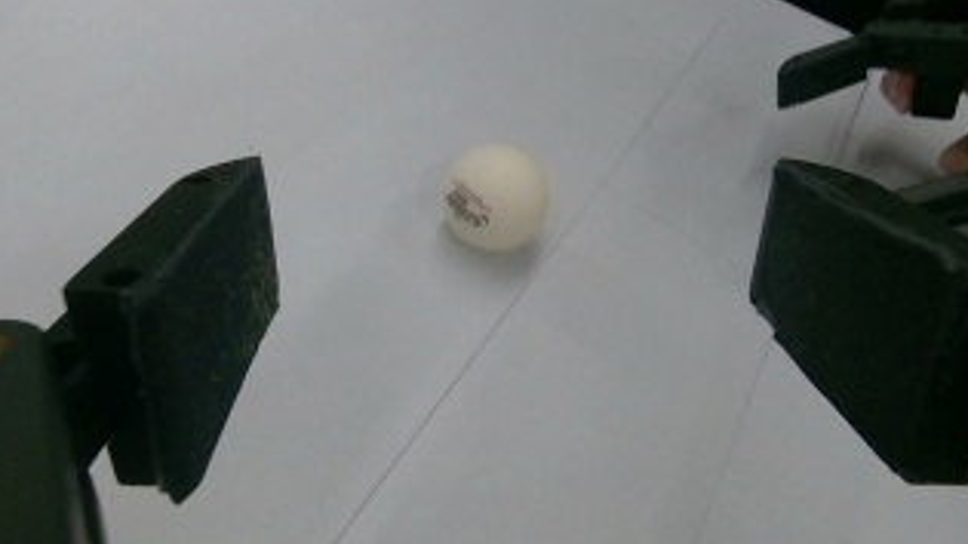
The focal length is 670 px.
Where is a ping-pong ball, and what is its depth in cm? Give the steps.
Location: (499, 189)
Endpoints: (497, 145), (497, 250)
Span in the image = 250 − 145 = 105 px
True span ≈ 3.8 cm
Distance = focal length × true span ÷ span in the image = 670 × 3.8 ÷ 105 = 24.2 cm
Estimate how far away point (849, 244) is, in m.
0.09
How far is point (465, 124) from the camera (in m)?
0.31
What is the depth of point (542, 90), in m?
0.33
